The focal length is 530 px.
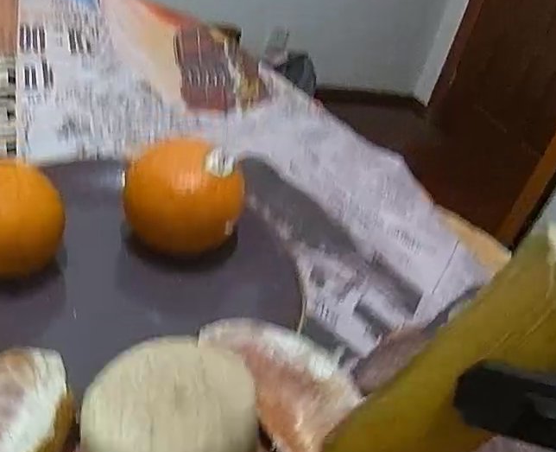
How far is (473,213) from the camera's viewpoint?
1.902 m

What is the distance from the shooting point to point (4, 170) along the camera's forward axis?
0.239m

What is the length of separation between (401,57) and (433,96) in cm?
23.8

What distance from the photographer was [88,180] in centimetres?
30.5

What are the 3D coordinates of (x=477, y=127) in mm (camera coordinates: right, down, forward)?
(882, -463, 2217)

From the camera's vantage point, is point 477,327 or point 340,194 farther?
point 340,194

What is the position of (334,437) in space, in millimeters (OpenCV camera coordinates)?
(21, 72, 174)

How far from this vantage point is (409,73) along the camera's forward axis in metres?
2.394

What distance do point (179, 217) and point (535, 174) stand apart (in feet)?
4.297

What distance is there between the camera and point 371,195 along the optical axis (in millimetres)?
445

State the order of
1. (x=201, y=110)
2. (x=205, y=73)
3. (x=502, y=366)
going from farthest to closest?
1. (x=205, y=73)
2. (x=201, y=110)
3. (x=502, y=366)

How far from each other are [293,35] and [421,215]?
164.1 cm

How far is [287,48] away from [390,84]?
2.101ft

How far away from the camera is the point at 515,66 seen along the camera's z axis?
199.9cm

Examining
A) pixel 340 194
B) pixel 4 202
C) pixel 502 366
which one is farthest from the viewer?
pixel 340 194

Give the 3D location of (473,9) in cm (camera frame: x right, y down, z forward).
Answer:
(88.1, -97.5, 210.1)

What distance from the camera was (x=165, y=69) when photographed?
550mm

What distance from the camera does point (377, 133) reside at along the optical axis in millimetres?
2156

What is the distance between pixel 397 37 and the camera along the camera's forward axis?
7.236 ft

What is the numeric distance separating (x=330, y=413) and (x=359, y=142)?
1.139 feet

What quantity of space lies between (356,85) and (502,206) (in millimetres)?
793

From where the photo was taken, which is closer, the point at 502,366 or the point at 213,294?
the point at 502,366

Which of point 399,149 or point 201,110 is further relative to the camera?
point 399,149
